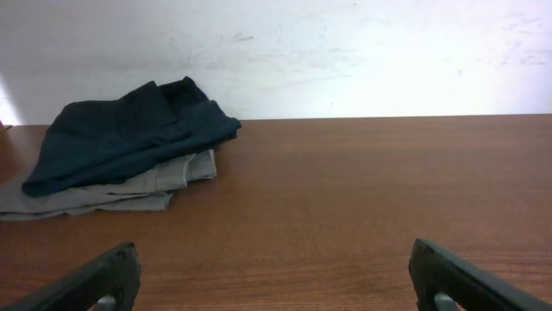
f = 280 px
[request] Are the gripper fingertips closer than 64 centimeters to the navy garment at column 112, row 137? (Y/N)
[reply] Y
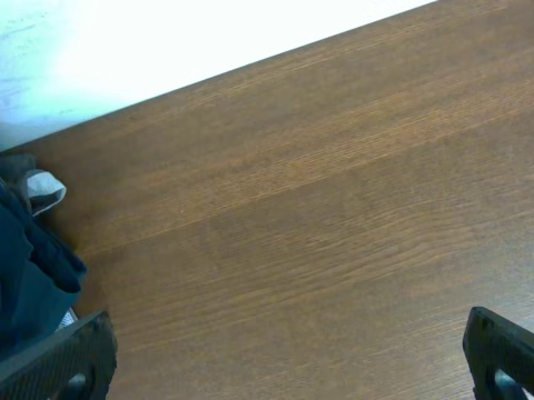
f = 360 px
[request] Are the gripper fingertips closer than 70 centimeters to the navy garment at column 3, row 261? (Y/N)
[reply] Y
